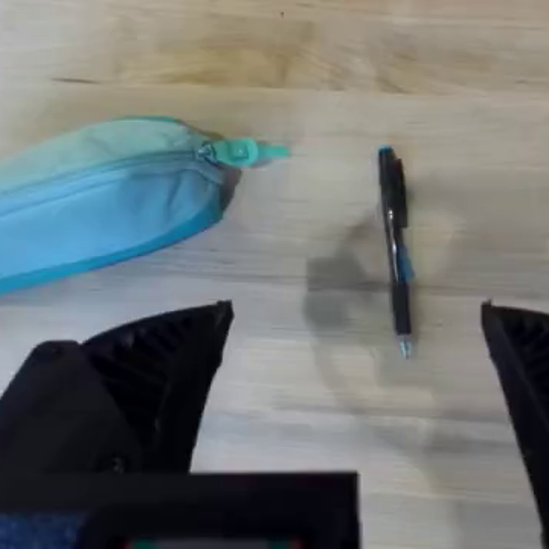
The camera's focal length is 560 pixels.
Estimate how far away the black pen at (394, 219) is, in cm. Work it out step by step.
Actual size ≈ 14.5 cm
Edge pixels: (389, 146), (405, 354)
Apparent size = √((405 − 389)² + (354 − 146)²) = 209 px
Distance from the camera = focal length × actual size ÷ apparent size = 560 × 14.5 ÷ 209 = 38.9 cm
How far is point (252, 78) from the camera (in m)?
0.389
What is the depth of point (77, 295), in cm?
40.8
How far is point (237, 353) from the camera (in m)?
0.403
